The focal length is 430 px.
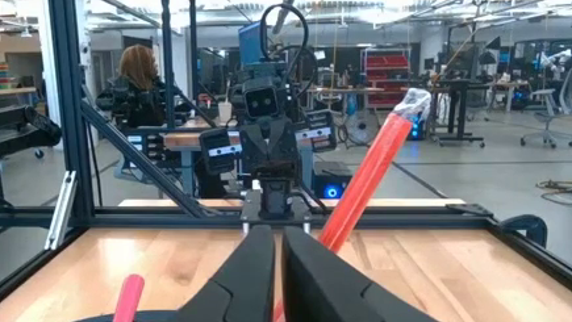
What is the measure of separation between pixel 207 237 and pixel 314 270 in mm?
694

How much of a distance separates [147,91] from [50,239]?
2.130 metres

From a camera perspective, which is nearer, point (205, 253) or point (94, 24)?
point (205, 253)

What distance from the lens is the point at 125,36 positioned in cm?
418.0

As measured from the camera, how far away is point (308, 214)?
0.781 meters

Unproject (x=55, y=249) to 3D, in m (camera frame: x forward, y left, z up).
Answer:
(0.679, 0.393, -0.150)

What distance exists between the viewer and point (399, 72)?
467.0cm

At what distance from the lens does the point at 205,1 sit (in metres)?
4.257

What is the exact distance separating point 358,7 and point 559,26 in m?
2.191

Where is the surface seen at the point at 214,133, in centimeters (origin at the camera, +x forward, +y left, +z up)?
(62.0, 10.5, 4.0)

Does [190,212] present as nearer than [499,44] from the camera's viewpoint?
Yes

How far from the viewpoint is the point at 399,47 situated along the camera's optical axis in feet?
15.617

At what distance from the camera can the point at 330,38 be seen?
4607mm

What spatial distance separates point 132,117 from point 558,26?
4640 mm

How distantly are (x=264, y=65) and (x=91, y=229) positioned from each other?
453mm

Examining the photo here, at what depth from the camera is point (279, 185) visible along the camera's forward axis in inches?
28.46

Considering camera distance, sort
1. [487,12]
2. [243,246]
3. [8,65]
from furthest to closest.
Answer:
[487,12], [8,65], [243,246]

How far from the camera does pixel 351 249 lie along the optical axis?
694 millimetres

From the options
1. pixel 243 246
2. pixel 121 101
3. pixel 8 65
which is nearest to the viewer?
pixel 243 246

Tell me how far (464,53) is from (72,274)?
16.145 feet

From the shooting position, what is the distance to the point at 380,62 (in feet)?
15.155

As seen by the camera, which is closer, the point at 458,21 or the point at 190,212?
the point at 190,212

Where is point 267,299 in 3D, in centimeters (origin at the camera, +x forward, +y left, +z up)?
(6.8, 0.3, -2.2)
